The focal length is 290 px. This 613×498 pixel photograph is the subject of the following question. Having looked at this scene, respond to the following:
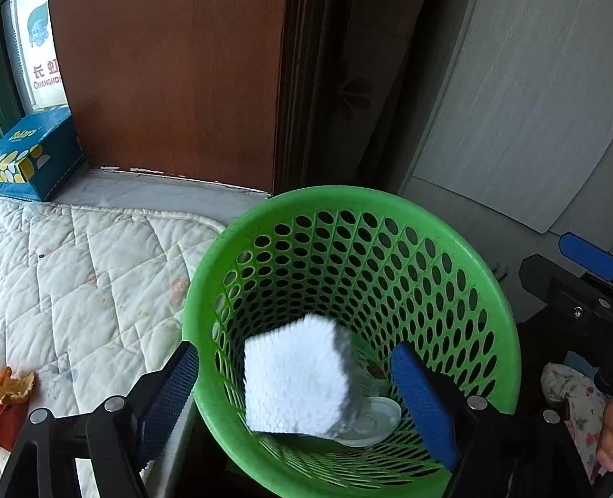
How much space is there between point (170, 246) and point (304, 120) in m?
0.203

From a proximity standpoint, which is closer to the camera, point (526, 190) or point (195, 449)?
point (195, 449)

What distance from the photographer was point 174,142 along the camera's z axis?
0.984ft

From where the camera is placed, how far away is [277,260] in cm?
28.9

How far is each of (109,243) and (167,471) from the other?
0.765ft

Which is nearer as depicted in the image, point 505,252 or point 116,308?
point 116,308

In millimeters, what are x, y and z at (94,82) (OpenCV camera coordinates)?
(-246, -205, 236)

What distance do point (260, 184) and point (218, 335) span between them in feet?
0.619

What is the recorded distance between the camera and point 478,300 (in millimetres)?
243

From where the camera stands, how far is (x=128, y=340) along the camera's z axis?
206mm

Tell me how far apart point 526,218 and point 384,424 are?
0.522 meters

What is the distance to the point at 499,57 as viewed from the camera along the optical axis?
0.302 metres

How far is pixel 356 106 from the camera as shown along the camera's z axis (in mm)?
526

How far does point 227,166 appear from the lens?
12.46 inches

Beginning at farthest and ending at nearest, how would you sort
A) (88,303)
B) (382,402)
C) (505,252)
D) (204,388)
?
(505,252), (382,402), (88,303), (204,388)

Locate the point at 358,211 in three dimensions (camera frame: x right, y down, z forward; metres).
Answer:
(0.052, -0.037, 0.285)

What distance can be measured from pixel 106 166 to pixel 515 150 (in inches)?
26.45

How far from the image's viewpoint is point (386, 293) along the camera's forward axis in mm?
349

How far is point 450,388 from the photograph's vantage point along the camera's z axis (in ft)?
0.254

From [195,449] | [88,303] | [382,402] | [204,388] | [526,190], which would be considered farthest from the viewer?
[526,190]

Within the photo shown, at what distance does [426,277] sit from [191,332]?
24.4 cm

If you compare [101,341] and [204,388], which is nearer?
[204,388]

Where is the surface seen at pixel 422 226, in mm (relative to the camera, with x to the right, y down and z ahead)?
(117, -24, 277)
